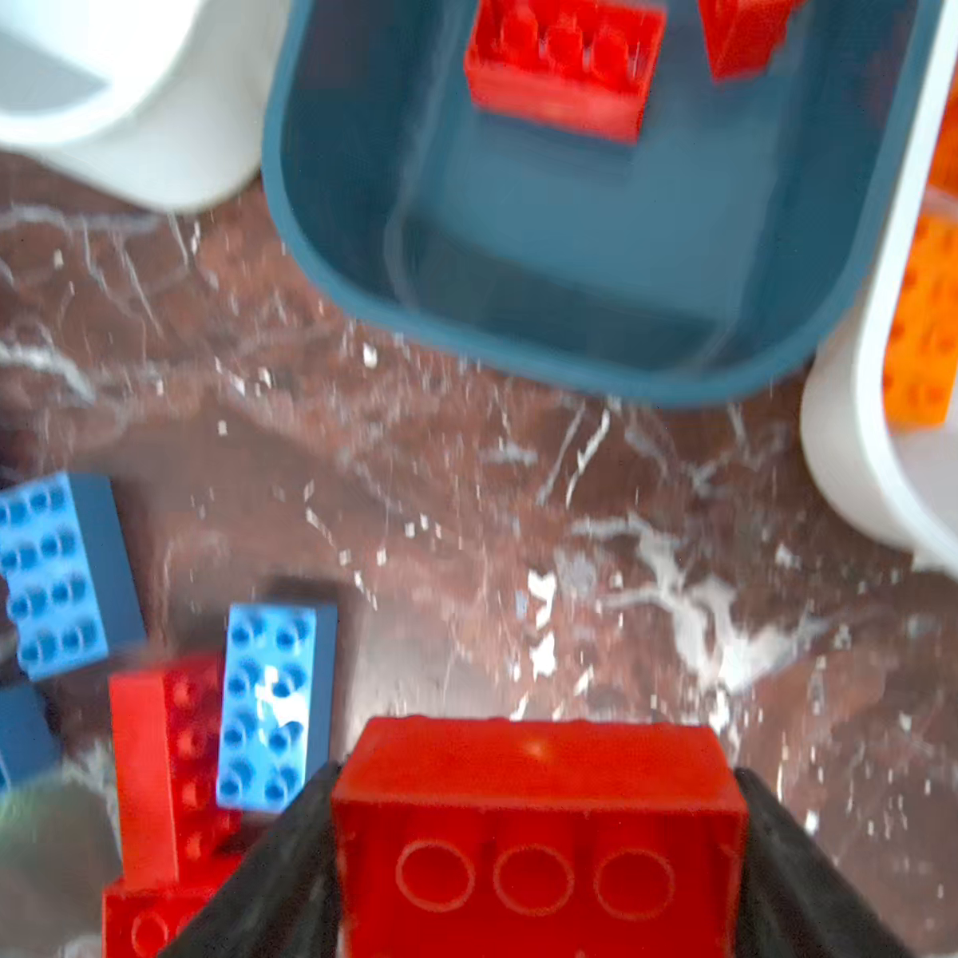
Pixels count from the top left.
Query: Suppose someone mistakenly exchanged the positions of the red lego at (x=528, y=840) and the small red plastic brick at (x=167, y=703). Would the red lego at (x=528, y=840) end up on the left or right of the small red plastic brick at (x=167, y=703) from this camera's view? Answer in JSON.
Result: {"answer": "left"}
Query: Tracing a straight line with your finger from the red lego at (x=528, y=840) toward the blue brick at (x=71, y=607), do you move left or right? Answer in JSON.
Result: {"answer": "left"}
Query: In a depth map where nearer surfaces are rendered brighter, which of the red lego at (x=528, y=840) or the small red plastic brick at (x=167, y=703) would appear darker? Answer in JSON.
Result: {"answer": "the small red plastic brick"}
Query: If two balls were rolled at equal speed straight from the camera, one to the small red plastic brick at (x=167, y=703) and one to the red lego at (x=528, y=840), which object would be hit later, the red lego at (x=528, y=840) or the small red plastic brick at (x=167, y=703)? Answer in JSON.
Result: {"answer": "the small red plastic brick"}
